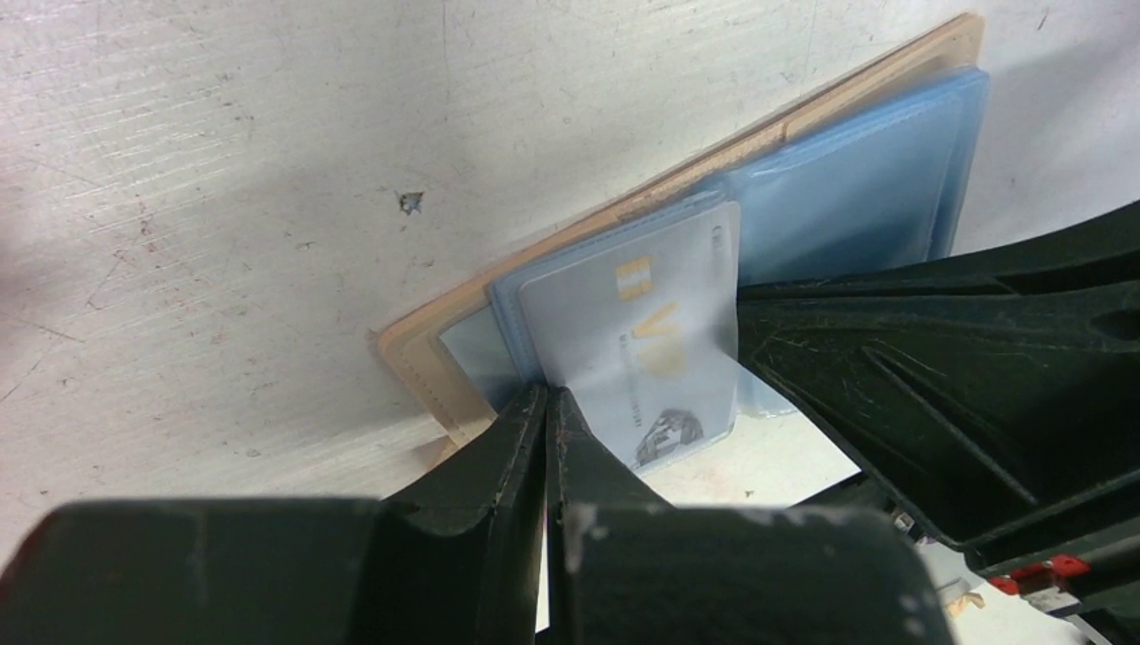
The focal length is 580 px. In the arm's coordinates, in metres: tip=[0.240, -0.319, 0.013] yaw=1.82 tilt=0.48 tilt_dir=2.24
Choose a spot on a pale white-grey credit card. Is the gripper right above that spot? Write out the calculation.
Pale white-grey credit card: pixel (627, 312)
Spot straight below the gripper: (538, 380)
Error right in the image ≈ 0.021 m
Error up in the image ≈ 0.021 m
Image right, in the arm's axes = (cos(yaw), sin(yaw)) = (cos(1.82), sin(1.82)) = (-0.247, 0.969)
Image up, in the arm's axes = (-sin(yaw), cos(yaw)) = (-0.969, -0.247)
Move = error right · image right + error up · image up = 0.021 · (-0.247, 0.969) + 0.021 · (-0.969, -0.247) = (-0.026, 0.015) m
Target = tip + move = (0.240, -0.319) + (-0.026, 0.015) = (0.214, -0.304) m
Length of the move = √((-0.026)² + 0.015²) = 0.030 m
Lined up (within 0.02 m)? 0.030 ≥ 0.02, so no
